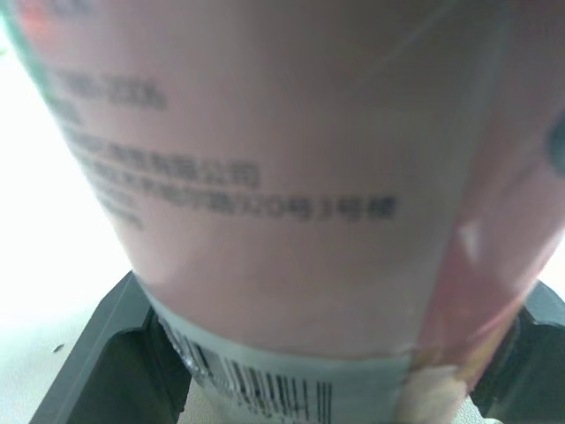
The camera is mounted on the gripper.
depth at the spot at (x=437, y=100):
3.6 cm
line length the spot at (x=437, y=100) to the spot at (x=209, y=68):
2.4 cm
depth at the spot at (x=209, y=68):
3.5 cm
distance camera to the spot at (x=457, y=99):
3.6 cm
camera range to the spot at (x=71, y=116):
4.7 cm
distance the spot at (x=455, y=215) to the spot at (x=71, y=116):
5.2 cm
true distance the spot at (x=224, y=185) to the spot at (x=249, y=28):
1.7 cm
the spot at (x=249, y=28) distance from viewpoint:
3.3 cm
